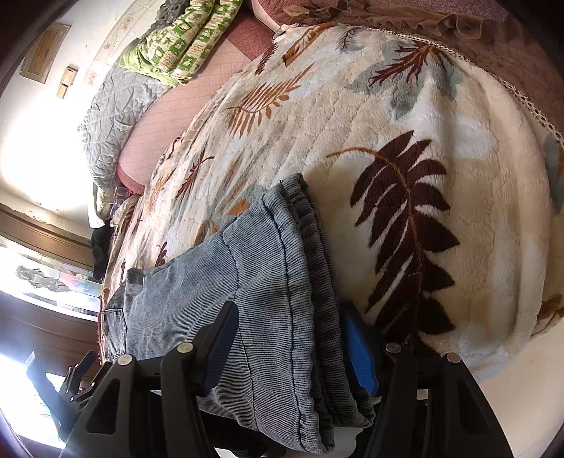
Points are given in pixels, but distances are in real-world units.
Query: Determine the distance from the spot at (463, 202) to the spot at (134, 271).
Result: 49.1 cm
Query: Along the viewing direction, how far away is the spot at (355, 164)?
Result: 12.8 cm
Query: What depth does the camera see the spot at (463, 202) at?
Result: 8.0 cm
Query: Tell me whether the spot at (360, 363) is closer to the camera than the spot at (400, 211). Answer yes or no.
Result: Yes
Query: What's the distance from my viewpoint to the spot at (215, 173)?
Result: 26.6 cm
